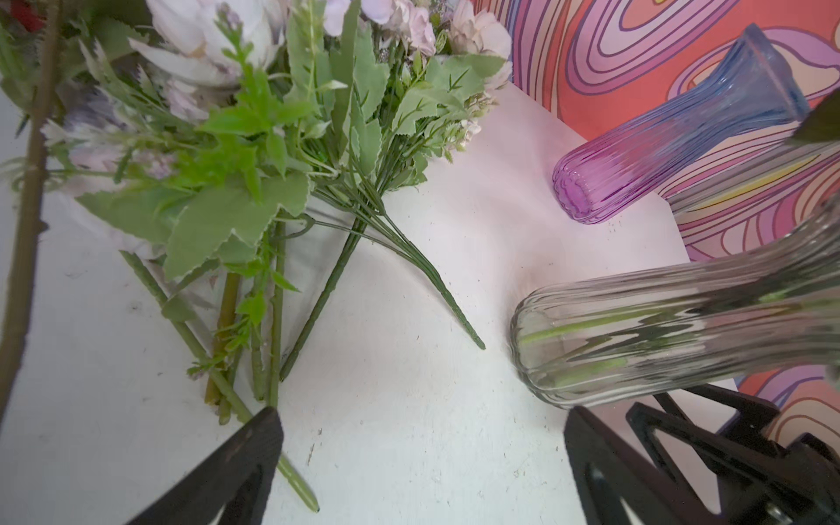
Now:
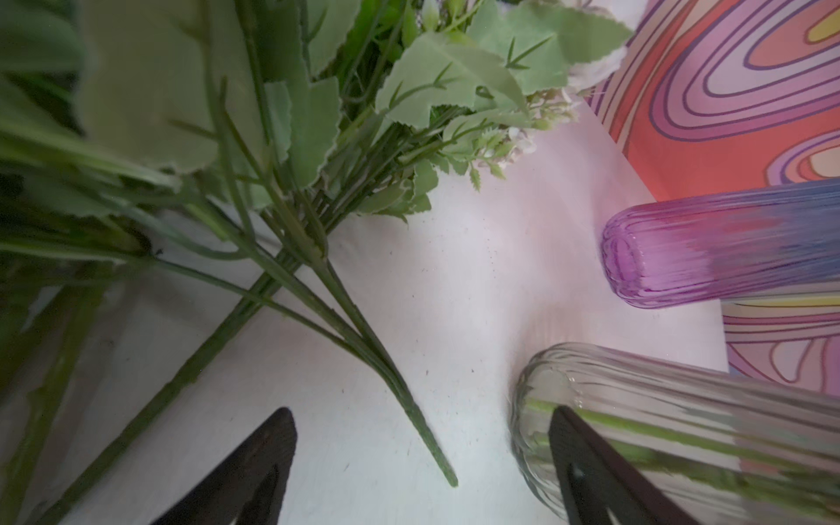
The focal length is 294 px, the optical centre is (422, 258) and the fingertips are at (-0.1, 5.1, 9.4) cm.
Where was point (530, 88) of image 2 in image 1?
[466, 96]
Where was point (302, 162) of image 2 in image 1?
[366, 161]
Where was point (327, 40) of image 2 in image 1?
[370, 103]
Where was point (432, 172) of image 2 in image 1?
[423, 158]
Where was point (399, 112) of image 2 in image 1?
[401, 128]
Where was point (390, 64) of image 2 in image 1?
[394, 106]
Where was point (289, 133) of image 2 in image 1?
[359, 149]
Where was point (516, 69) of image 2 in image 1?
[455, 89]
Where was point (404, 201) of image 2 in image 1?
[411, 178]
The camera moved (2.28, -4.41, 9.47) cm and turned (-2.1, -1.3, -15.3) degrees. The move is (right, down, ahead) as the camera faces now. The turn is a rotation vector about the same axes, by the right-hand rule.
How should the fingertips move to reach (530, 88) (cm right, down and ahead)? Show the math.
Match in image 1: (466, 96)
Lens distortion: small, but non-square pixels can throw off triangulation
Depth by eye ≈ 13.1 cm
Right of the camera ≈ 4.8 cm
Down from the camera ≈ -7.1 cm
From the fingertips = (right, down, depth) - fingertips = (4.8, -7.1, 13.1) - (-0.1, 5.1, 9.4) = (4.9, -12.2, 3.7) cm
Between the fingers? no
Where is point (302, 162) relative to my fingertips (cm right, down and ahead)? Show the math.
Match in image 1: (366, 161)
Lens distortion: small
Without the rotation = (366, 161) rotated by (2.1, 1.3, 15.3) degrees = (401, 139)
Parallax in x = 401 - 302 = 99 px
Pixels from centre = 401 - 422 = -21 px
Depth = (focal length * move right - pixels from centre * move ahead) / parallax = (294 * 2.28 - (-21) * 9.47) / 99 = (670.32 - (-198.87)) / 99 = 869.19 / 99 = 8.8 cm
Right of the camera ≈ -3.6 cm
Down from the camera ≈ -2.7 cm
From the fingertips = (right, down, depth) - fingertips = (-3.6, -2.7, 8.8) - (-0.1, 5.1, 9.4) = (-3.5, -7.8, -0.6) cm
Between the fingers? no
